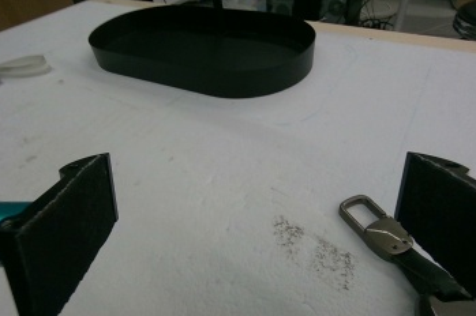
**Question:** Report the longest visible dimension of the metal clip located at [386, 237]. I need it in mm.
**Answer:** Approximately 41 millimetres.

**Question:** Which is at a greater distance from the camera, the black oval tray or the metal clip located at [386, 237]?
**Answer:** The black oval tray, it's more distant.

